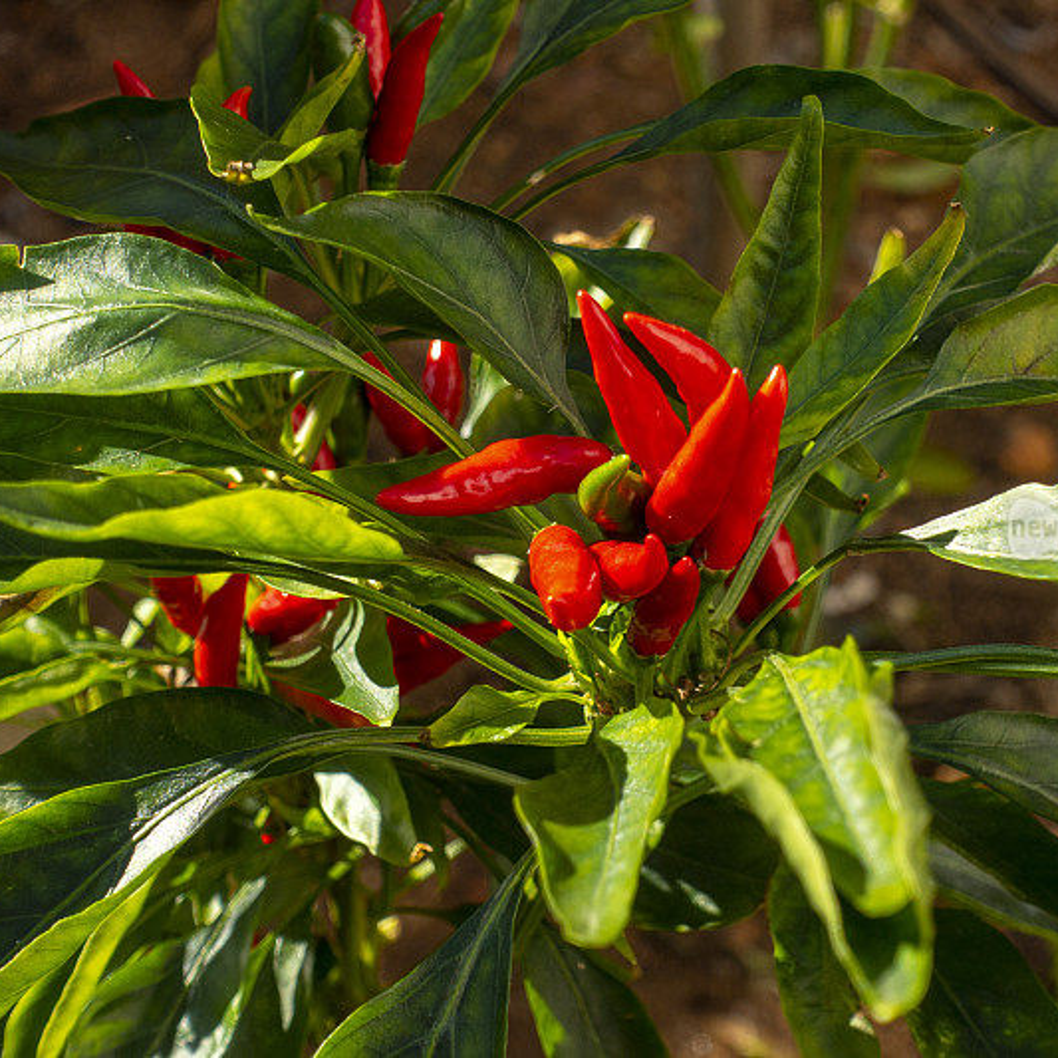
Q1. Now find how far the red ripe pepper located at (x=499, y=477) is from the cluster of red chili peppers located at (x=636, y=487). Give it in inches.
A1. 1.3

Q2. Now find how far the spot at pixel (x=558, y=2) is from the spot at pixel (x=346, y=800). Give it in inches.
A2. 7.9

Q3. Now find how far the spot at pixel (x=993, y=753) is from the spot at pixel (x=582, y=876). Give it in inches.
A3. 4.6

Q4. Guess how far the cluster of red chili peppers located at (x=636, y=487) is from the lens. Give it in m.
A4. 0.408

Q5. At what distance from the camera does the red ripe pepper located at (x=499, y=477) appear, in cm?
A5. 42.4

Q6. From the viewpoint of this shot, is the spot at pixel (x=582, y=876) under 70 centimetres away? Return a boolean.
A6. True

